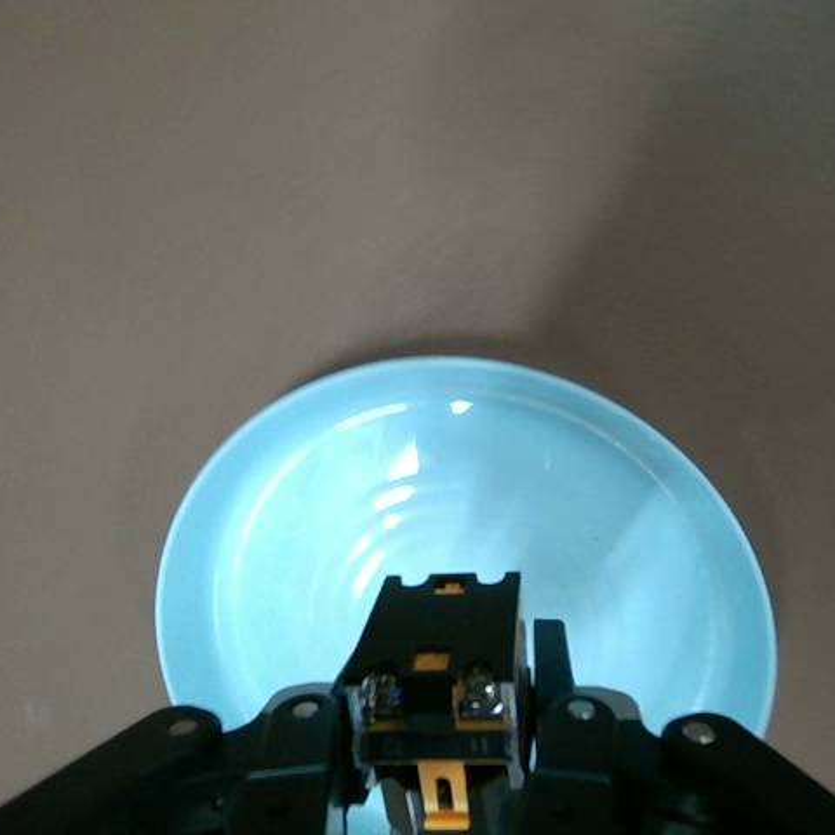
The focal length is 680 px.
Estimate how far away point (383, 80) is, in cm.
17.5
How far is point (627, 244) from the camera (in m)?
0.180
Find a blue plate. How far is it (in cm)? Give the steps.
Location: (414, 468)
Edges: (168, 541), (749, 547)
Size in the image = sqrt((749 - 168)^2 + (547 - 541)^2) = 581 px
Actual size ≈ 16.6 cm
Distance = focal length * actual size / size in the image = 680 * 16.6 / 581 = 19.4 cm
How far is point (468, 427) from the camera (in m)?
0.186
